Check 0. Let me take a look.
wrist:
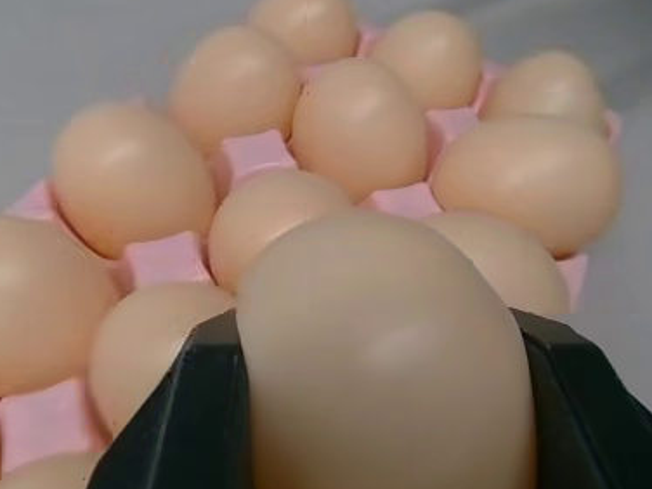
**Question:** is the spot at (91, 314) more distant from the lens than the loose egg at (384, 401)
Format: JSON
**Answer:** {"estimate": true}

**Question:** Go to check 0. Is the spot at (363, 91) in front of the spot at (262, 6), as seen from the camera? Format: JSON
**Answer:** {"estimate": true}

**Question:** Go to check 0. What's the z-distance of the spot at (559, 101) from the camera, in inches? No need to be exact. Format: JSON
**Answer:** {"estimate_in": 8}

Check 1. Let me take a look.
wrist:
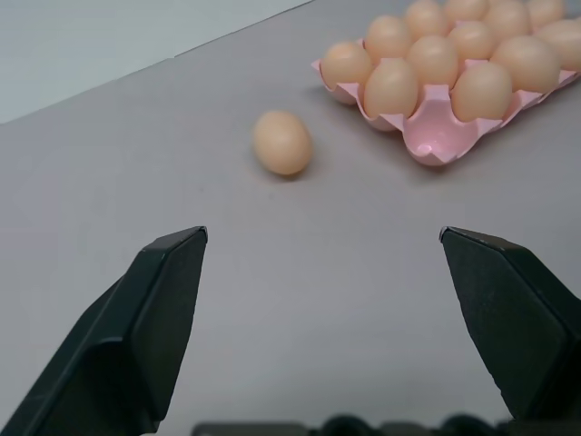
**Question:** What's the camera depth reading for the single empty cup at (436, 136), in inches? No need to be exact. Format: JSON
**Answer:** {"estimate_in": 10}

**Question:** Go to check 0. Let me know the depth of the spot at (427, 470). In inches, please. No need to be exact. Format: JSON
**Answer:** {"estimate_in": 3}

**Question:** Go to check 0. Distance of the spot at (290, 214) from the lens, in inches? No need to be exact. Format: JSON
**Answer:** {"estimate_in": 6}

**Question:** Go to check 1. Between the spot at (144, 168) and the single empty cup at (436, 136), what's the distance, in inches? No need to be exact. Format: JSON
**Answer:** {"estimate_in": 8}

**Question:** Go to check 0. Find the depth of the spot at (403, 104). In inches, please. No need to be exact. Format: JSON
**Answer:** {"estimate_in": 8}

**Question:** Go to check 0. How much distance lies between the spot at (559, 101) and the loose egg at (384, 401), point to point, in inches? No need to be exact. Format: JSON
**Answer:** {"estimate_in": 6}

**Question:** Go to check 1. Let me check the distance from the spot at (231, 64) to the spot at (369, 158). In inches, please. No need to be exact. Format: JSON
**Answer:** {"estimate_in": 6}

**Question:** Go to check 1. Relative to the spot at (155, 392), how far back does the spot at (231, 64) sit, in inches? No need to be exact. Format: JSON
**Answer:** {"estimate_in": 10}

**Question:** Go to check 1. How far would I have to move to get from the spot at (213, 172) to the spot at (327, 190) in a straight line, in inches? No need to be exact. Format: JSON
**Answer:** {"estimate_in": 3}

